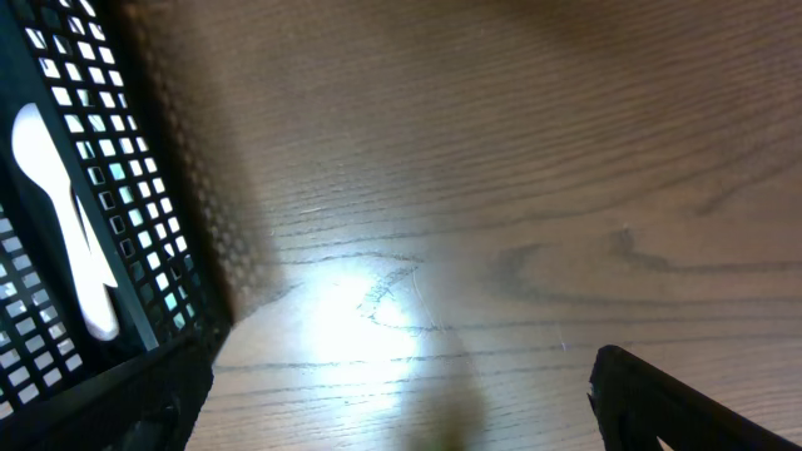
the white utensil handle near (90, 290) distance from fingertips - 10.6 in
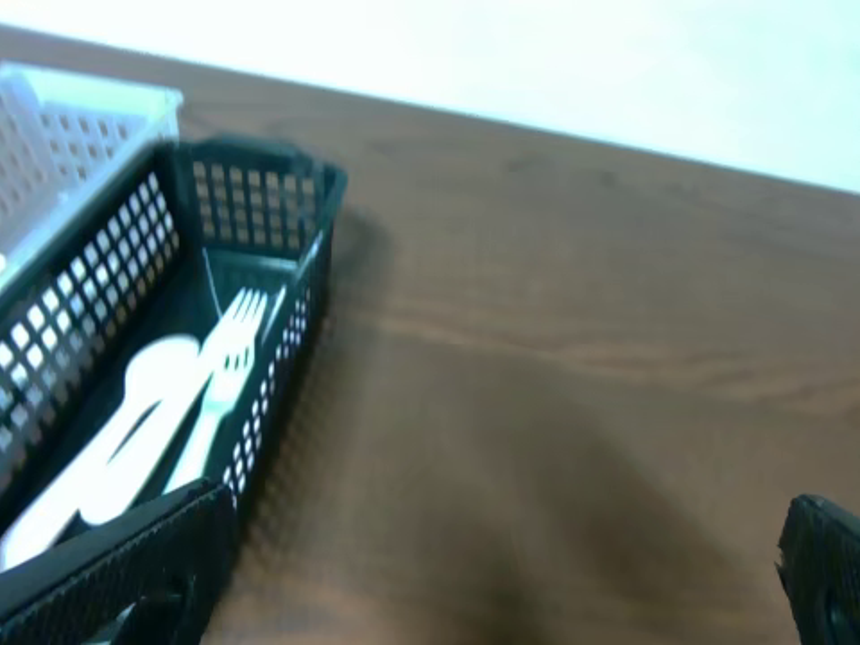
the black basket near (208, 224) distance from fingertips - 15.0 in
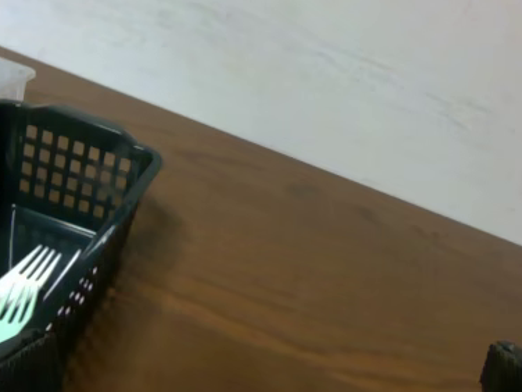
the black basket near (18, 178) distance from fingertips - 12.1 in
